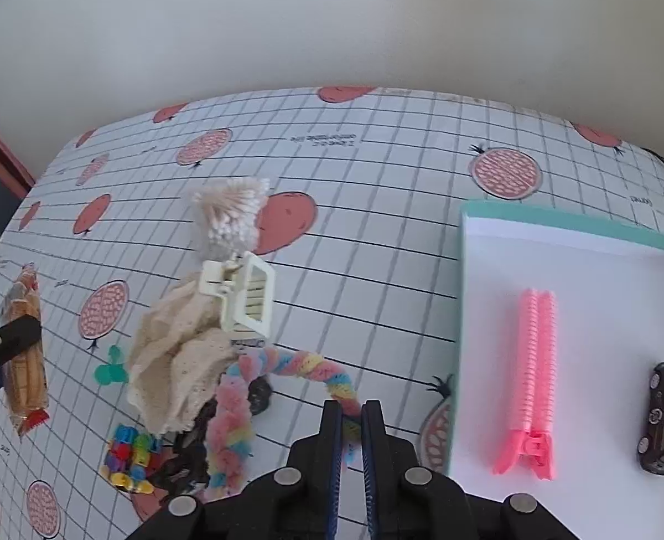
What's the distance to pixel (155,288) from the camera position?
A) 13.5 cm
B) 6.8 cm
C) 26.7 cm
C)
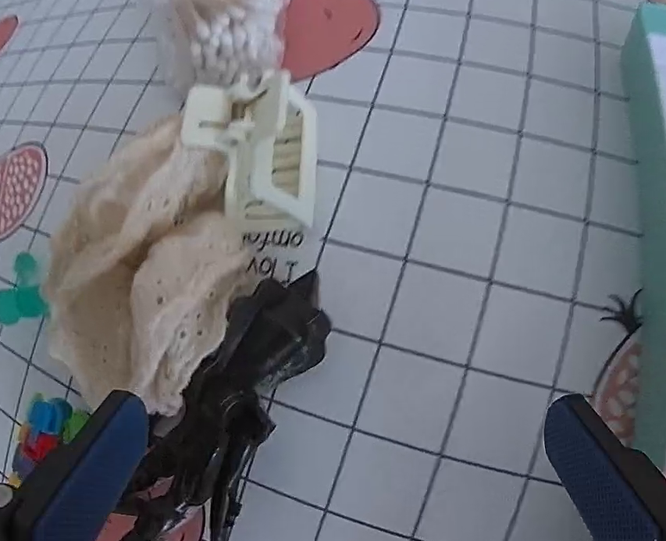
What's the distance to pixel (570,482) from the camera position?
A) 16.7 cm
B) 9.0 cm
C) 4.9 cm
B)
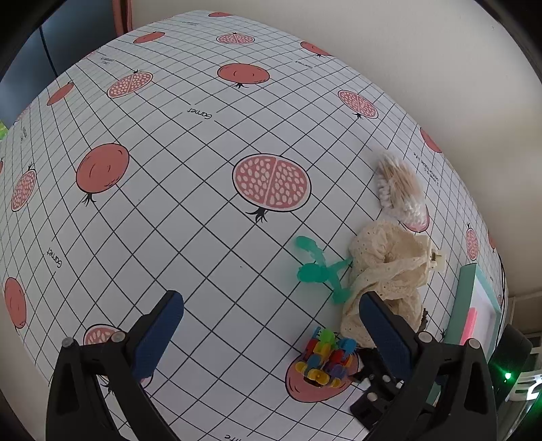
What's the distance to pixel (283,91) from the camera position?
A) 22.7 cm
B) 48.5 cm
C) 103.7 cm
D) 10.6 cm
A)
